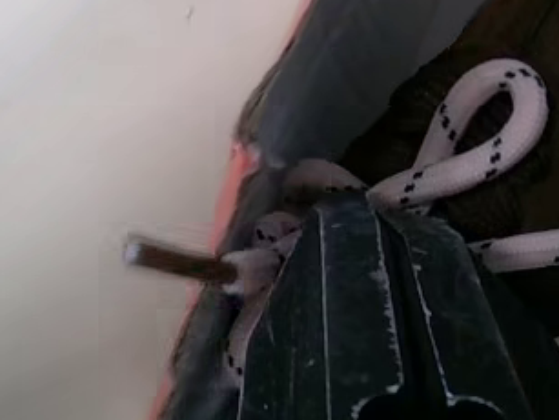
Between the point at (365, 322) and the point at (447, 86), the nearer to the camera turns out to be the point at (365, 322).
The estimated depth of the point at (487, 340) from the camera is 65 mm.
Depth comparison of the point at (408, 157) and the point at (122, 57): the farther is the point at (122, 57).
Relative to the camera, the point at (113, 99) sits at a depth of 175 mm.
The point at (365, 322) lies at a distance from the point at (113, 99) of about 125 mm.
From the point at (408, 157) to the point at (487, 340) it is 48 mm.
